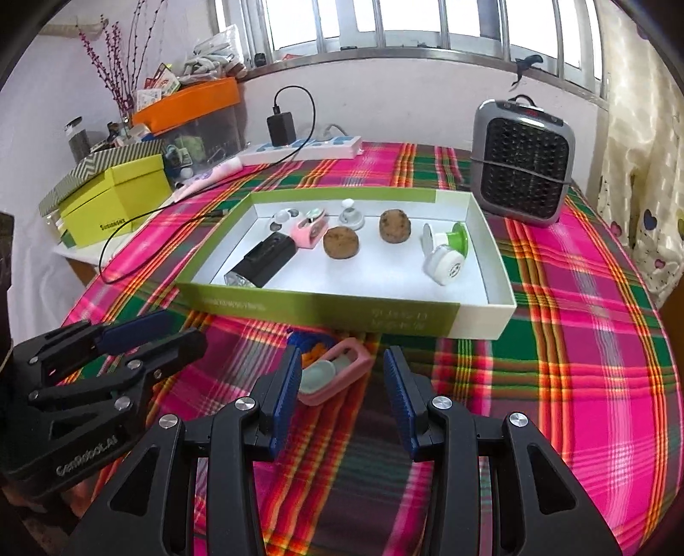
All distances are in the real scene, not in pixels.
The distance separating the point at (475,418) and the point at (370,477) is roughly 2.9 inches.
The camera depth at the point at (429,228) is 7.5 inches.
The 3D distance between the point at (429,228) and the point at (461,321) comes to 3.2 inches.
Depth-wise, of the point at (475,418) and the point at (160,292), the nearer is the point at (475,418).
The distance from the camera to the point at (405,150) is 17.3 inches.
